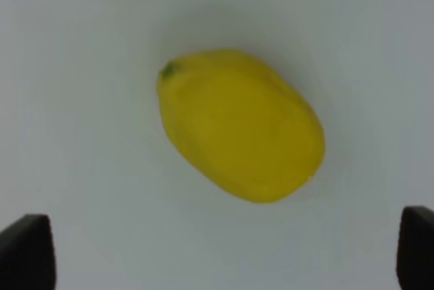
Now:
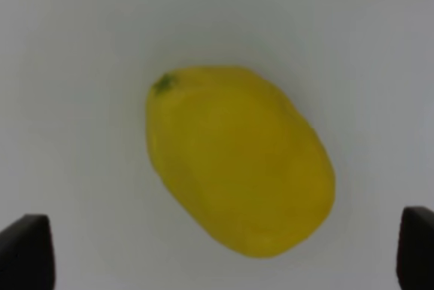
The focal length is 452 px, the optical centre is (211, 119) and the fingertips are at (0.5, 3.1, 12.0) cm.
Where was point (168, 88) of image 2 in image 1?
[172, 74]
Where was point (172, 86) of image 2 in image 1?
[175, 72]
